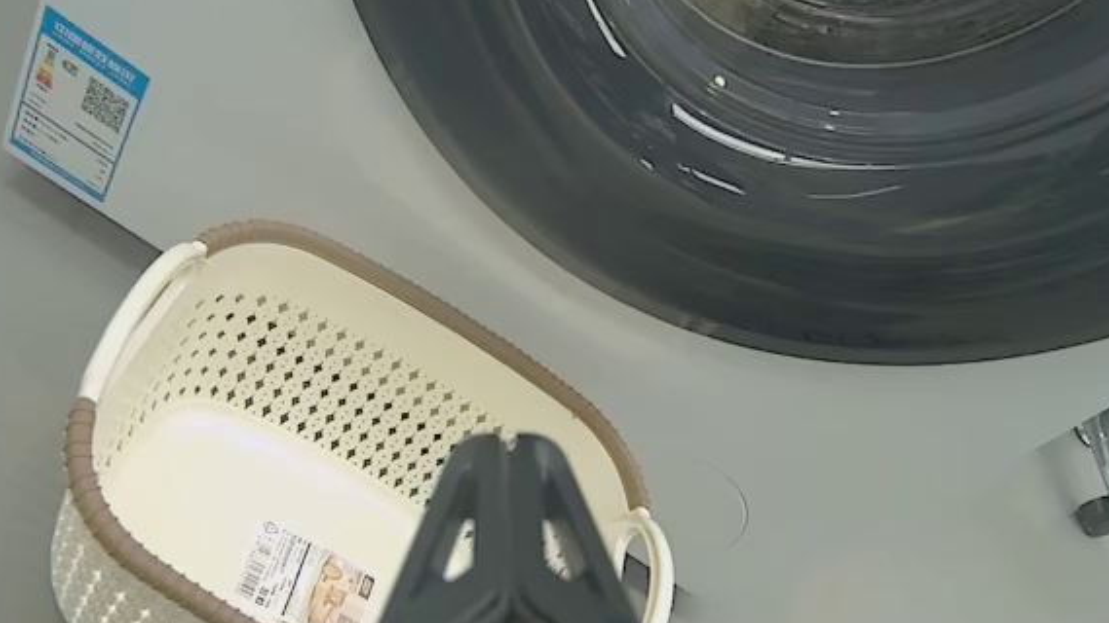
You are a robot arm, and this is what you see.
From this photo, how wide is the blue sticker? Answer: 0.070 m
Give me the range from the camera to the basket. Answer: 0.576 m
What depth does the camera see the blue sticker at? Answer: 0.539 m
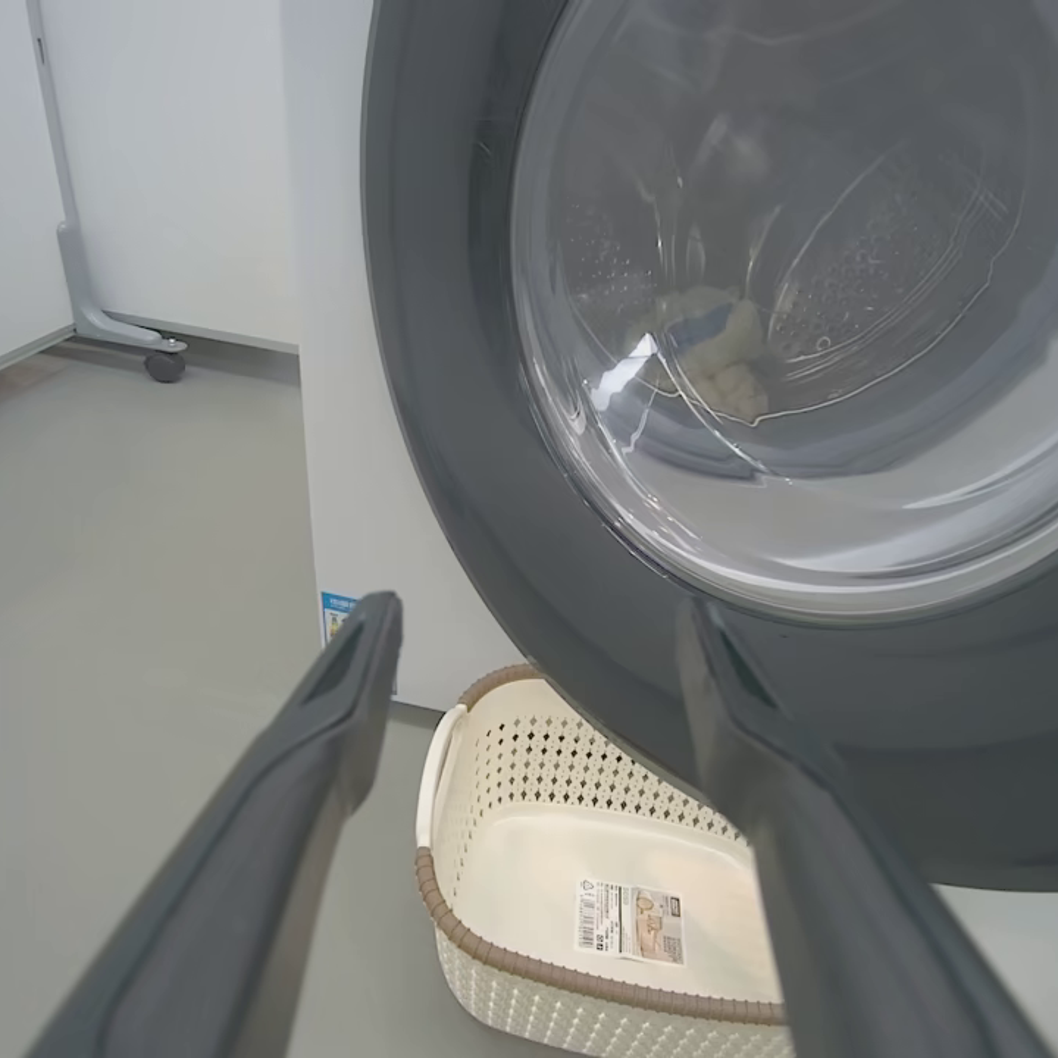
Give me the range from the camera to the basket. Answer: 0.578 m
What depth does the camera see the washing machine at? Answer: 0.413 m
